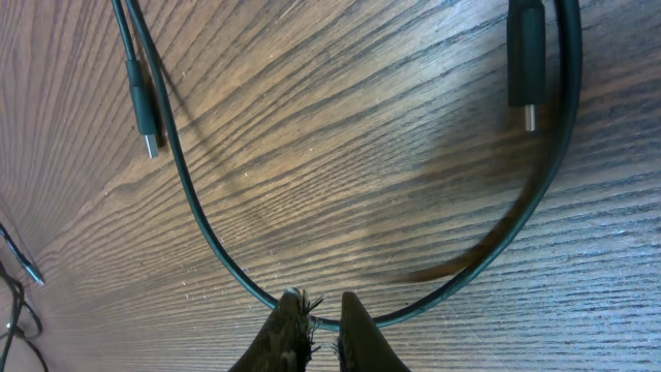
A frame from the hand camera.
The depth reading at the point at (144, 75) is 174 mm.
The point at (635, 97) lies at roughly 82 mm from the camera.
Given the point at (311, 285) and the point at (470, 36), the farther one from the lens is the point at (311, 285).
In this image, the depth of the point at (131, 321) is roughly 294 mm.
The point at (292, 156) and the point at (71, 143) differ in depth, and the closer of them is the point at (292, 156).
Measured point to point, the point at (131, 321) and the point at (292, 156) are 257 mm apart.
